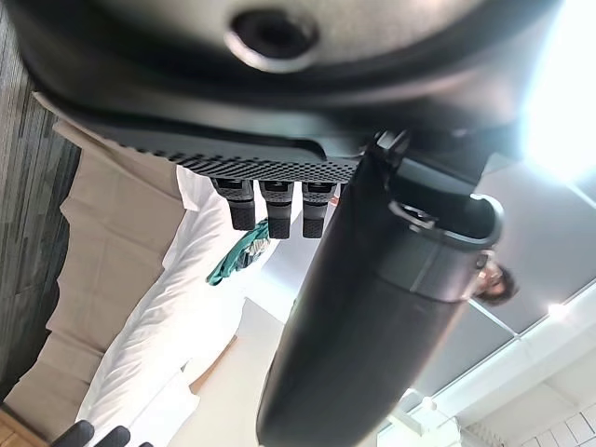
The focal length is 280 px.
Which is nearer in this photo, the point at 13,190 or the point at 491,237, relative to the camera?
the point at 491,237

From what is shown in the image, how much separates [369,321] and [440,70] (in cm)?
5.3

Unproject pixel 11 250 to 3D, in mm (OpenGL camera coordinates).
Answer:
(-1166, -60, -1079)

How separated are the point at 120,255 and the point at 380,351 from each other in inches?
40.99

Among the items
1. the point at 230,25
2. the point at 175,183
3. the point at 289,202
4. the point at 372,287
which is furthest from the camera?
the point at 175,183

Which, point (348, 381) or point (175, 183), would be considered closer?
point (348, 381)

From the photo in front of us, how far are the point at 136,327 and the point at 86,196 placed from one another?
0.437 metres

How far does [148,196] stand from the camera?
83.9 cm

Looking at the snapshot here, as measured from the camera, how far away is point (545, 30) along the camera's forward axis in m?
0.038

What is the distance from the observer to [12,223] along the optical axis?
1.016 metres

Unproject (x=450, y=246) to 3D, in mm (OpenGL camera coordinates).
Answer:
(29, -2, -59)

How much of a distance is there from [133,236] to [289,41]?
0.998m

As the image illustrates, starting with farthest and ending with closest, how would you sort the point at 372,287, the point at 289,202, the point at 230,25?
the point at 289,202 > the point at 372,287 > the point at 230,25

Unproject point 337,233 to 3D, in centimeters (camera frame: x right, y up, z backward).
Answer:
(0.6, 0.0, -7.0)

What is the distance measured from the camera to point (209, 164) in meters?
0.076

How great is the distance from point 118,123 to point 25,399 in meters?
1.556

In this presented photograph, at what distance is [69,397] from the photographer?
1021mm

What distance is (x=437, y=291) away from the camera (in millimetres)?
62

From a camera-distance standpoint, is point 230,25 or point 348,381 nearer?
point 230,25

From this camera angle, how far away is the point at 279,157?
0.068 m

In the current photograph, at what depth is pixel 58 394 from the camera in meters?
1.020

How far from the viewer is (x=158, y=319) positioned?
0.912 metres

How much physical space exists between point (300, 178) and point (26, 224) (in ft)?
4.795
